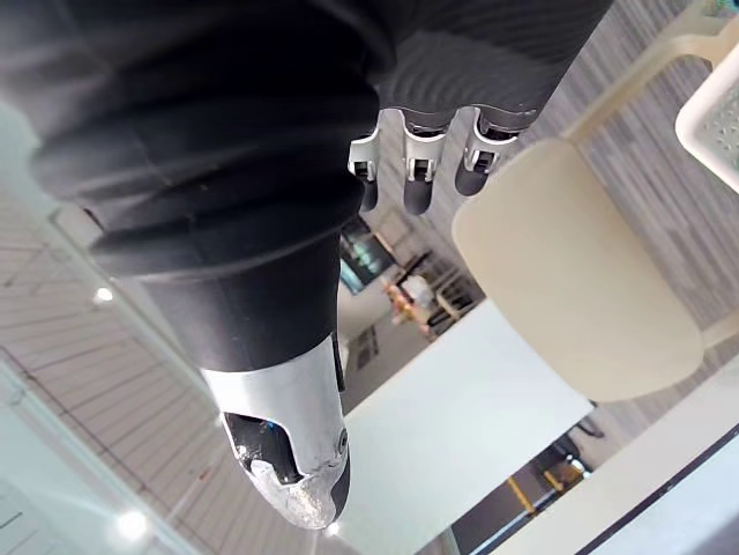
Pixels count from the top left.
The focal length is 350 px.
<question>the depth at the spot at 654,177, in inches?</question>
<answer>40.0 inches</answer>
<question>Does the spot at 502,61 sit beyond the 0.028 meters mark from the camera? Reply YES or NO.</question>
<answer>YES</answer>
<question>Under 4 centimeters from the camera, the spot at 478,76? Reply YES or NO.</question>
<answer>NO</answer>
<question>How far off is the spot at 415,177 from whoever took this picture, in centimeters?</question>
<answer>19.3 centimeters</answer>
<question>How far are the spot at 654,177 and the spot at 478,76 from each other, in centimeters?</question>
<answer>129.5 centimeters</answer>
